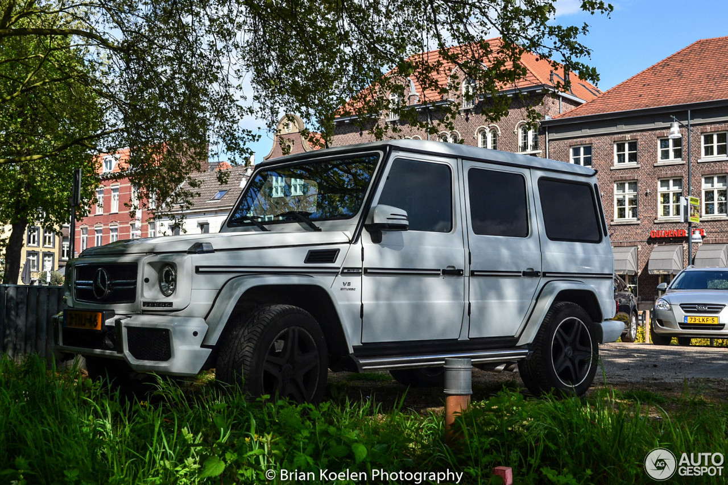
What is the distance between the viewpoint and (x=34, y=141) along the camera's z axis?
20.4 metres

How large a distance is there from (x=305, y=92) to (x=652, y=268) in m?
33.1

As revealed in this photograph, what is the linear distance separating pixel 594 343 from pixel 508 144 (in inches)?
1624

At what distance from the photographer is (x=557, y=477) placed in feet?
11.2

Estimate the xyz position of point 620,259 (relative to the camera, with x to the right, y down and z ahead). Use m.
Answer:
(14.19, 0.94, 41.78)

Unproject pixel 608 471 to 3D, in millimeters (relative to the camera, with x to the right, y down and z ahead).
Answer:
(1185, 1106, 3658)

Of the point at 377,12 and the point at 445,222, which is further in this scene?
the point at 377,12

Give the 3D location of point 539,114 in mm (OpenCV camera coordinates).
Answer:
(2698, -1968, 11625)

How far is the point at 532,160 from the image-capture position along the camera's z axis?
6.98 meters

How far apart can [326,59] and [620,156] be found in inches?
1358

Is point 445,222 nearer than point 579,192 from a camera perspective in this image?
Yes

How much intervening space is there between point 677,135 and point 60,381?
105 ft

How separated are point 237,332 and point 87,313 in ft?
3.78

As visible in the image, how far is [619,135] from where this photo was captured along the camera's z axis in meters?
42.6

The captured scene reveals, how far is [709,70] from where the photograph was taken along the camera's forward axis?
41.4 m

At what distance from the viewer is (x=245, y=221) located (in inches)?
244

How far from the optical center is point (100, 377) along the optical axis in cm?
520

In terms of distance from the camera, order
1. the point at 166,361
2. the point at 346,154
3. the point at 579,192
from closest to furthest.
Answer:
the point at 166,361 < the point at 346,154 < the point at 579,192

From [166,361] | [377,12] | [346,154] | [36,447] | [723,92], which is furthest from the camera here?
[723,92]

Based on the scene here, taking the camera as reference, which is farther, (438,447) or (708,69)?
(708,69)

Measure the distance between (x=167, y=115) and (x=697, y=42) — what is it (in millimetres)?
39393

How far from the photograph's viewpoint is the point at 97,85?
1495cm

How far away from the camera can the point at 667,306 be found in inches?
633
